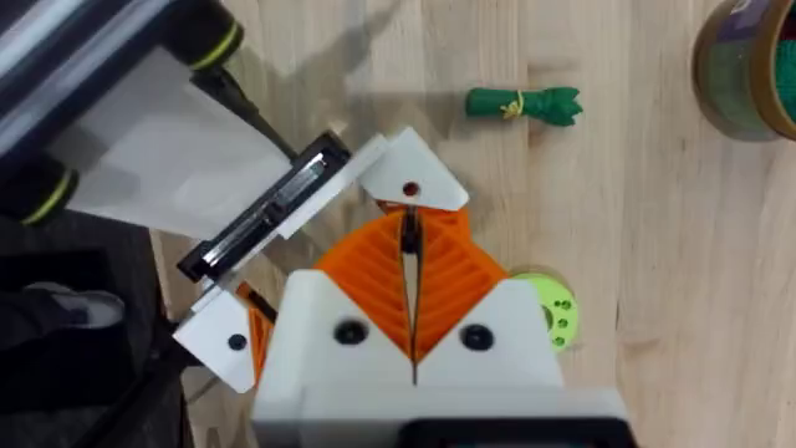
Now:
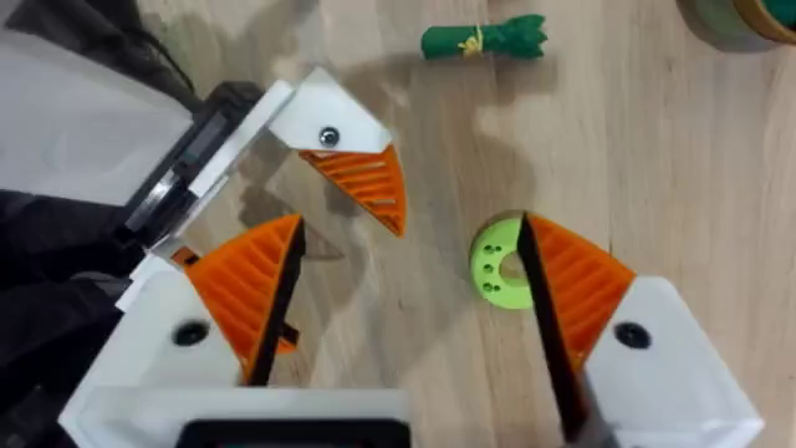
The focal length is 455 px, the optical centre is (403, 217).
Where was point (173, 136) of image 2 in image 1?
[271, 179]
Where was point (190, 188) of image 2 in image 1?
[278, 227]
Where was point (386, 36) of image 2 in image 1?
[431, 91]
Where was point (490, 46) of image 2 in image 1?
[528, 111]
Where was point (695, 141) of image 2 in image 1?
[702, 215]
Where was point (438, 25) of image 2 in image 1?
[483, 86]
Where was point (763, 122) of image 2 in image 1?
[760, 204]
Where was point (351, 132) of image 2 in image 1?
[432, 189]
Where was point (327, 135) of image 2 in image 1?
[409, 189]
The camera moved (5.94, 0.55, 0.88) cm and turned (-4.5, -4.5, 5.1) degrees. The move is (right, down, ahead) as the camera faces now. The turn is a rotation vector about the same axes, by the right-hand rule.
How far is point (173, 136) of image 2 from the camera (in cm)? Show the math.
In image 1: (271, 179)
Lens distortion: small
With the camera's turn undone = (271, 179) rotated by (4.5, 4.5, -5.1) degrees = (304, 154)
Disparity in x = 304 - 173 = 131 px
Pixels from centre = 304 - 403 = -99 px
Depth = (focal length * move right - pixels from centre * move ahead) / disparity = (455 * 5.94 - (-99) * 0.88) / 131 = (2702.7 - (-87.12)) / 131 = 2789.82 / 131 = 21.3 cm
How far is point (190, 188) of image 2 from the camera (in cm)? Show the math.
In image 1: (278, 227)
Lens distortion: small
With the camera's turn undone = (278, 227) rotated by (4.5, 4.5, -5.1) degrees = (315, 201)
Disparity in x = 315 - 190 = 125 px
Pixels from centre = 315 - 403 = -88 px
Depth = (focal length * move right - pixels from centre * move ahead) / disparity = (455 * 5.94 - (-88) * 0.88) / 125 = (2702.7 - (-77.44)) / 125 = 2780.14 / 125 = 22.2 cm
